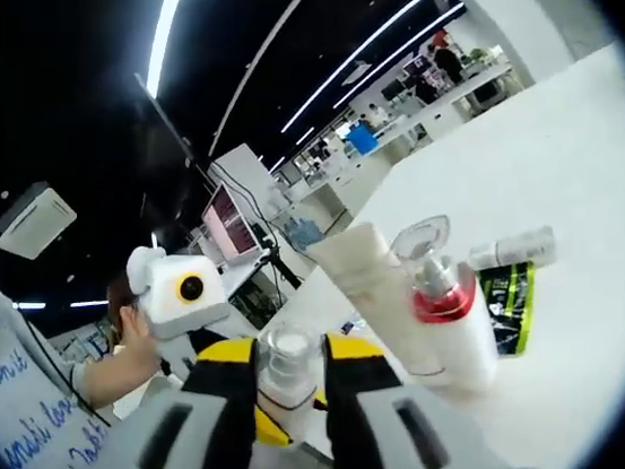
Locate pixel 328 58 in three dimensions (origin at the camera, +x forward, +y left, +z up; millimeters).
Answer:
(3425, -362, 3173)

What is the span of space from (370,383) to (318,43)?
4.149 meters

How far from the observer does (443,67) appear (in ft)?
7.929

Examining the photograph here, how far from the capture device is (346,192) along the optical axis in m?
3.012

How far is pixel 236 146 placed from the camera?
4670mm

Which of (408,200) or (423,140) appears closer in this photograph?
(408,200)

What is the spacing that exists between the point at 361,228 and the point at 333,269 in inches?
1.58

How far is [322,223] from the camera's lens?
12.699 ft

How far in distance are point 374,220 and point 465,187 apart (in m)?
0.301

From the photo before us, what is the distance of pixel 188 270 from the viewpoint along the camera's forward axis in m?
0.170

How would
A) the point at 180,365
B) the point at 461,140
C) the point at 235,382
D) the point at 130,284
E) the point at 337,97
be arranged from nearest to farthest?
the point at 235,382 < the point at 180,365 < the point at 130,284 < the point at 461,140 < the point at 337,97

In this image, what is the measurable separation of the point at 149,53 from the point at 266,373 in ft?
7.172

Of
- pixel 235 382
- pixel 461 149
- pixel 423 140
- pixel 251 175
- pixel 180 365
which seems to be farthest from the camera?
pixel 251 175

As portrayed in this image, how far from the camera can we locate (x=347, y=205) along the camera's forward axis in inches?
123.28

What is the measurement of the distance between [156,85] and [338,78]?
400.2 centimetres

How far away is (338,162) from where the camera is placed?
117.78 inches

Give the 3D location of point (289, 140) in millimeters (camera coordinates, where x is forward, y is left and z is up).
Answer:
(5493, 528, 2303)

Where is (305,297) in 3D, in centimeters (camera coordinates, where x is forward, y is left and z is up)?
(57.1, 1.5, -15.6)

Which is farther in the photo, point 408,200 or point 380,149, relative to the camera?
point 380,149

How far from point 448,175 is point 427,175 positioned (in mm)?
119

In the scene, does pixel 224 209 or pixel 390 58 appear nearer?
pixel 224 209

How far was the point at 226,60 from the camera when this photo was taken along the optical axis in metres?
2.199

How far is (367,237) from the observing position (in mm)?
133
